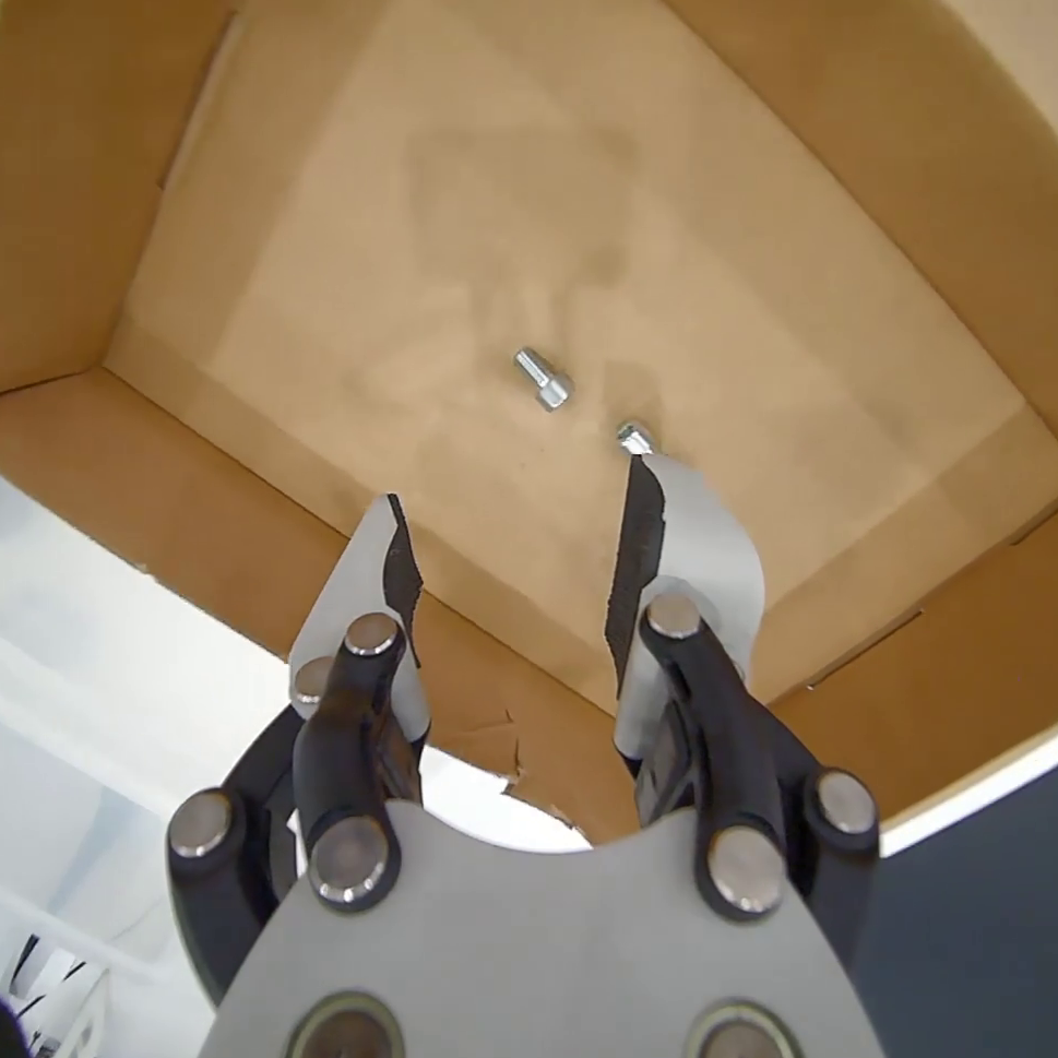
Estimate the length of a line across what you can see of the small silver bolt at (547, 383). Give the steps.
Actual span ≈ 2.2 cm
Edges: (516, 352), (565, 401)
Span in pixels = √((565 - 516)² + (401 - 352)²) = 69 px
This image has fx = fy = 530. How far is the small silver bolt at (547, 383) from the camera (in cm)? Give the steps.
Depth = focal length · actual span / span in pixels = 530 · 2.2 / 69 = 16.9 cm
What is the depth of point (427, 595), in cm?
22.0
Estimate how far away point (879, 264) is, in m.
0.150
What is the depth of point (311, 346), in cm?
18.1
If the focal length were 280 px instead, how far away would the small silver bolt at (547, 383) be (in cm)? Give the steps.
Depth = focal length · actual span / span in pixels = 280 · 2.2 / 69 = 8.9 cm
